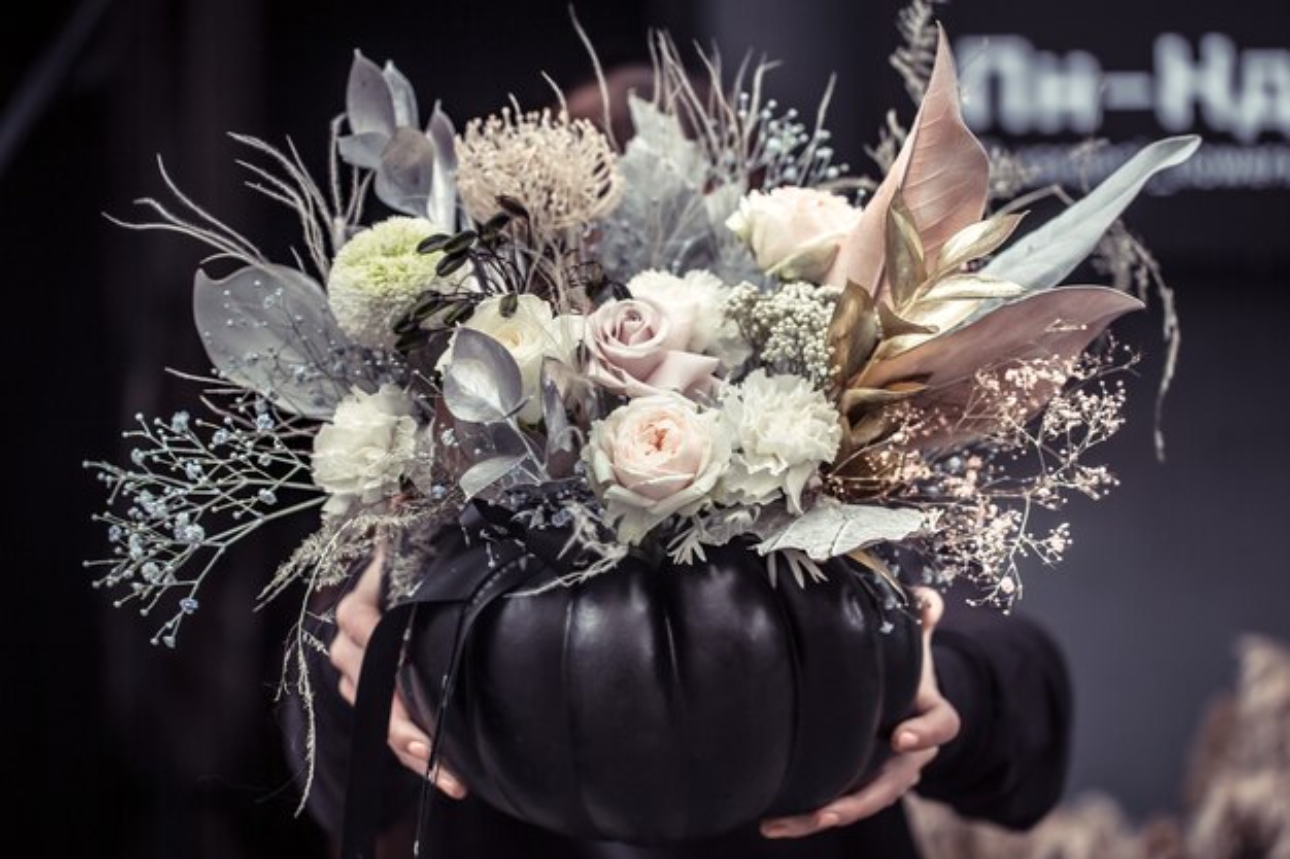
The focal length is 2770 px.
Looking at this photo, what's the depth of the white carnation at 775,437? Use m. 1.285 m
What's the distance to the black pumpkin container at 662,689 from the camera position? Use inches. 51.8 in
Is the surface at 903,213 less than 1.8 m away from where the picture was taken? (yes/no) yes
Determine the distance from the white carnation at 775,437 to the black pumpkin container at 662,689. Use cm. 13.4 cm
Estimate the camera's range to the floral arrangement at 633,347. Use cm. 131.3 cm
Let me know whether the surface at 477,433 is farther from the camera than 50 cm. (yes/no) yes
